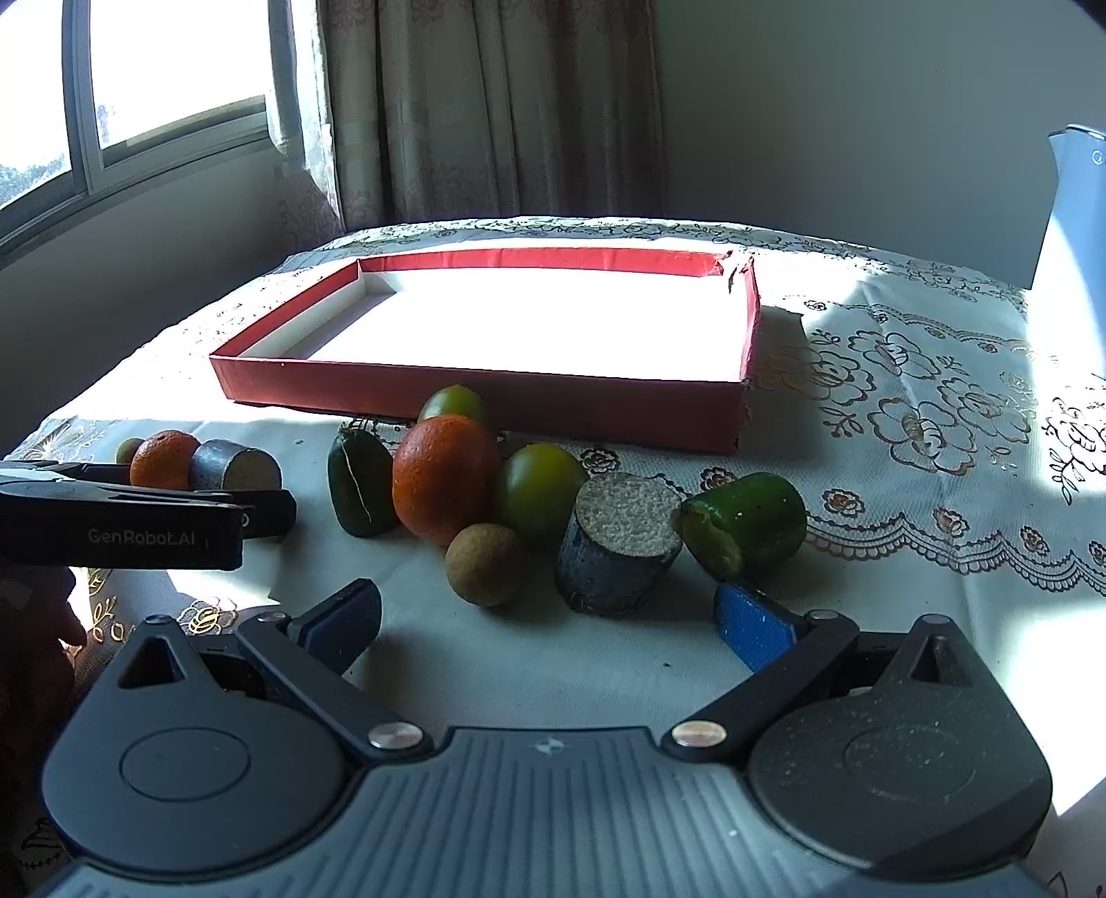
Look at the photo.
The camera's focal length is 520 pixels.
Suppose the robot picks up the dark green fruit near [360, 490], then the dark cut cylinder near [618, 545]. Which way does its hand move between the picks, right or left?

right

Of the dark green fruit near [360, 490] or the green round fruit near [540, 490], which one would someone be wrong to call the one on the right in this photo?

the dark green fruit

